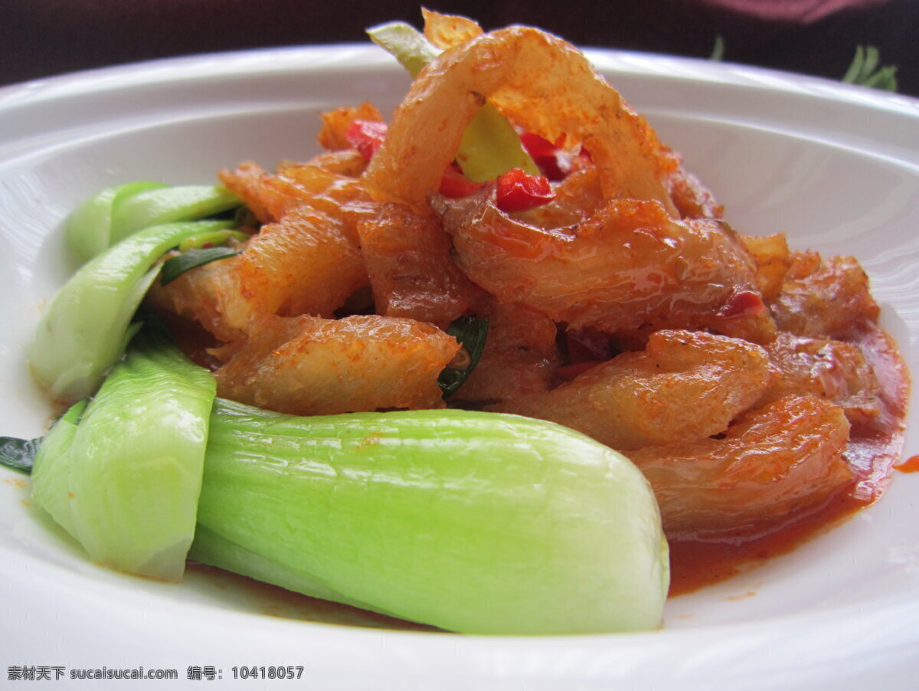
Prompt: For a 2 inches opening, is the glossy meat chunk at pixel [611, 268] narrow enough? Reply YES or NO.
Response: YES.

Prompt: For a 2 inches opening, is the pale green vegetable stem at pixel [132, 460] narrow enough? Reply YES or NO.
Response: YES.

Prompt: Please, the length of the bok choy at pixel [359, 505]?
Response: 3.8 inches.

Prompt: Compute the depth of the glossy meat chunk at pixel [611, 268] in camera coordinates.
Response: 7.5 inches.

